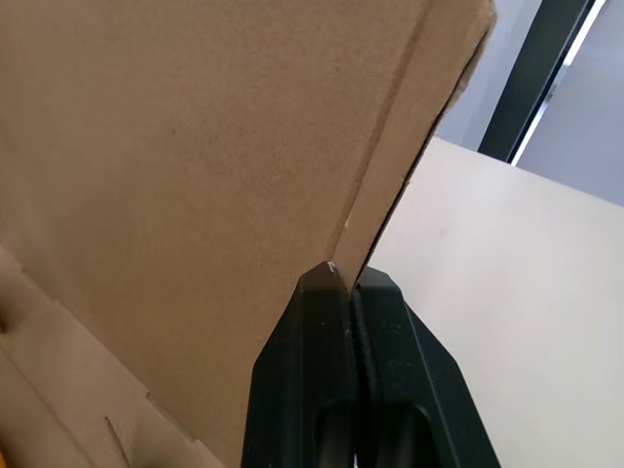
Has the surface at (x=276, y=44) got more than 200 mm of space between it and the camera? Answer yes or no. no
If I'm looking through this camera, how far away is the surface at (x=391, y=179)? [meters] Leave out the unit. 0.081
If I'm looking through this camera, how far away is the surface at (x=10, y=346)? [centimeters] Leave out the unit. 20.1
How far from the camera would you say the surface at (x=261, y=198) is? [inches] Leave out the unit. 4.2
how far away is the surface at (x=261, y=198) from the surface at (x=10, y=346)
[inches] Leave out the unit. 7.0
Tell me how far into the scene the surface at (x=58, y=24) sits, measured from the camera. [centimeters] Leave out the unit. 12.4
